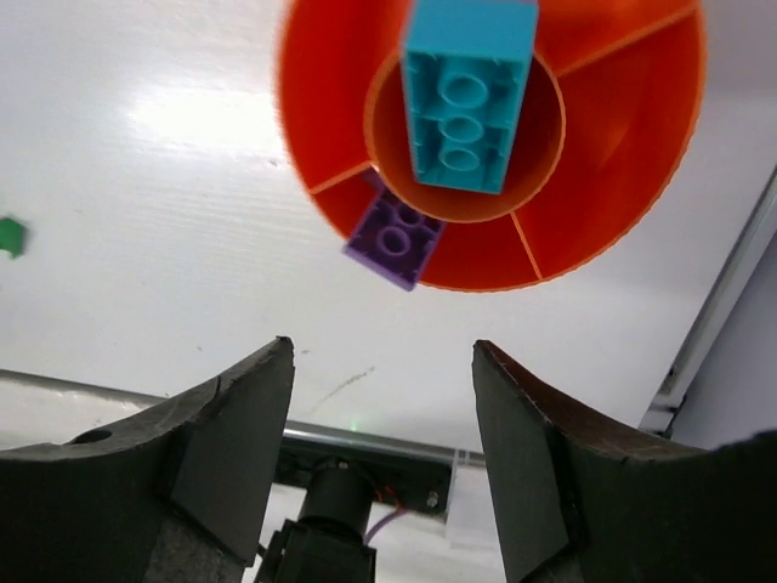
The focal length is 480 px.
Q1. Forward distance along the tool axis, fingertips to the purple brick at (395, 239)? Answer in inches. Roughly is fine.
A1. 2 inches.

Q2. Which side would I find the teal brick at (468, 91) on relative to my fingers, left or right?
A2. Right, I think.

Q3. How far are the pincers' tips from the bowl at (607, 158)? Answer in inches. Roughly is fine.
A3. Approximately 6 inches.

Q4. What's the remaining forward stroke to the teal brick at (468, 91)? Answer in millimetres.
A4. Roughly 45 millimetres ahead of the tips.

